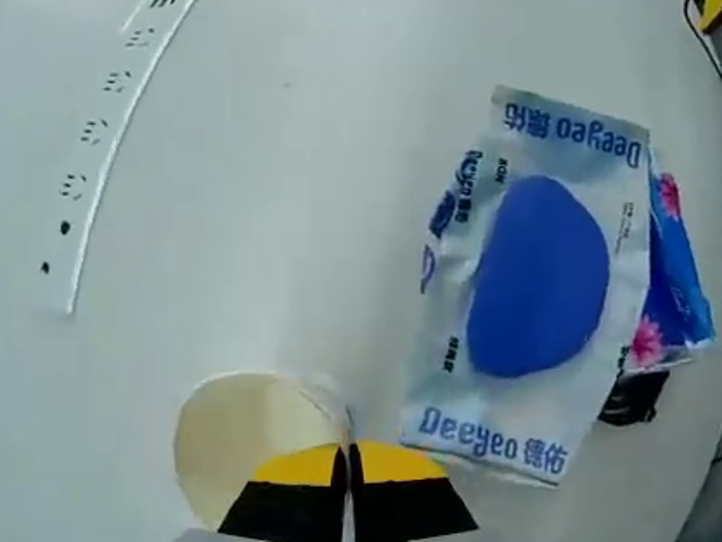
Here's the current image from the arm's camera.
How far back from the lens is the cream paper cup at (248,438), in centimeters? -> Around 11.1 cm.
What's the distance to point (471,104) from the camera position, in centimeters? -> That's 20.7 cm.
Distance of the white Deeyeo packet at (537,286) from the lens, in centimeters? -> About 17.7 cm.
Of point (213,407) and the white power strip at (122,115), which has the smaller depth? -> Point (213,407) is nearer the lens.
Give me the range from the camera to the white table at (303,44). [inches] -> 8.1 in, roughly.
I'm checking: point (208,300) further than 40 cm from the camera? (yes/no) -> no
